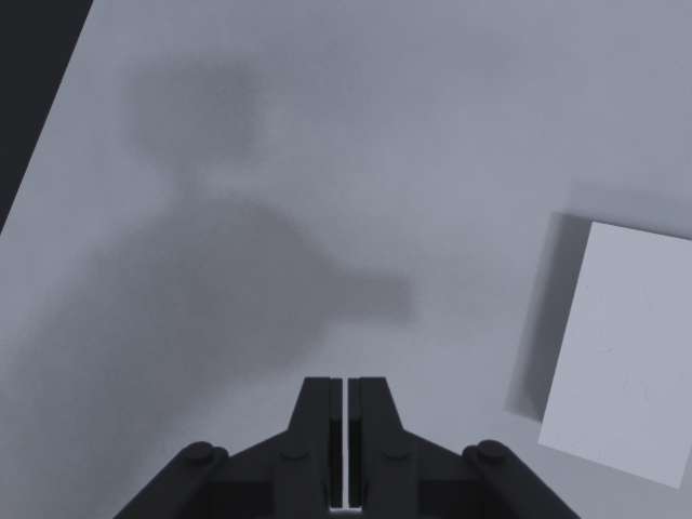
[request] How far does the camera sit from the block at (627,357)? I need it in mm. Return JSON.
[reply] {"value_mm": 196}
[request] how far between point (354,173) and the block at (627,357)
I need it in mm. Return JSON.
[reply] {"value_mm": 124}
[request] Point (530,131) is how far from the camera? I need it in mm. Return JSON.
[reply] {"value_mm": 225}
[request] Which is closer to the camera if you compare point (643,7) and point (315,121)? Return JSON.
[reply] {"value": "point (643,7)"}
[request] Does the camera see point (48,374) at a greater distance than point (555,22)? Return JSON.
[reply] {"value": true}
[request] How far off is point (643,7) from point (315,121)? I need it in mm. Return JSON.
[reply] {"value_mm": 129}
